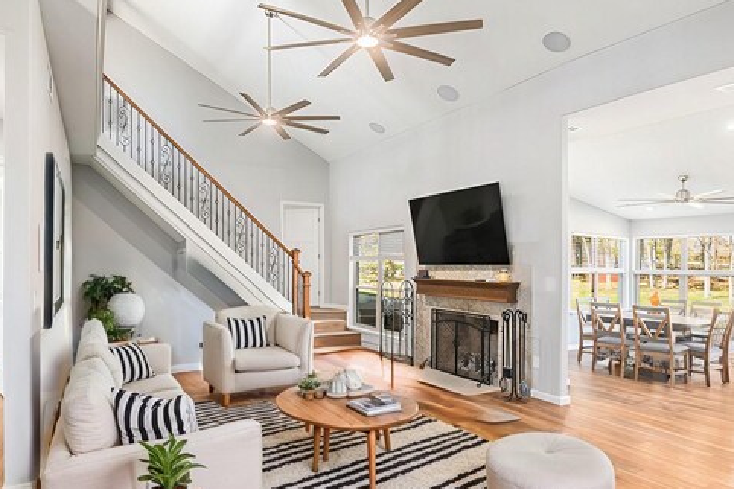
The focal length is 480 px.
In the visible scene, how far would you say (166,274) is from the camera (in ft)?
21.6

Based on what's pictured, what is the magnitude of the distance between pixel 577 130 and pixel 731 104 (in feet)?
4.58

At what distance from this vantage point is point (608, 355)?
713 centimetres

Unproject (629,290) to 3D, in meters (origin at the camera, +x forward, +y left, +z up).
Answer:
(9.67, -5.29, -0.93)

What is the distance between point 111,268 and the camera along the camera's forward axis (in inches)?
246

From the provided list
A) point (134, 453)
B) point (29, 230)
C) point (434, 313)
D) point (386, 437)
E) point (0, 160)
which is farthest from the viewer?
point (434, 313)

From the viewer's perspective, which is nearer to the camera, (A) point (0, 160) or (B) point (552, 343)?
(A) point (0, 160)

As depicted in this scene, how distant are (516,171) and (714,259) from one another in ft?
18.6

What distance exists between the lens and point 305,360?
5042 mm

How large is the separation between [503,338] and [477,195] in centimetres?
170

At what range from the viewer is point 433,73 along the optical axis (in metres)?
5.66

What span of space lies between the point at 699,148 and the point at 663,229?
338 cm

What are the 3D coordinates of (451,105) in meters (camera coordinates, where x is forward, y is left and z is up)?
(6.14, -1.07, 1.75)

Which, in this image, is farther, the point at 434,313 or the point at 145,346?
the point at 434,313

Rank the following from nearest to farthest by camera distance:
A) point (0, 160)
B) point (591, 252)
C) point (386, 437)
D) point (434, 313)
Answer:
point (386, 437), point (0, 160), point (434, 313), point (591, 252)

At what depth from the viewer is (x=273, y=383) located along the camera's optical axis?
192 inches

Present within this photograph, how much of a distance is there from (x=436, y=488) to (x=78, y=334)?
5.29 m

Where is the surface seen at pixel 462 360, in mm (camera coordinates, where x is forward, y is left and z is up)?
(6104, -1224, -1500)

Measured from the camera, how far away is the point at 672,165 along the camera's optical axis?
6.89 m

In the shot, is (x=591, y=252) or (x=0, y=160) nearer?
(x=0, y=160)

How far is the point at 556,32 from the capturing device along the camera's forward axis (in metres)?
4.49

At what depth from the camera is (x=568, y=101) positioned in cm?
485

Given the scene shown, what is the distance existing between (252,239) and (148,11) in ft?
11.9
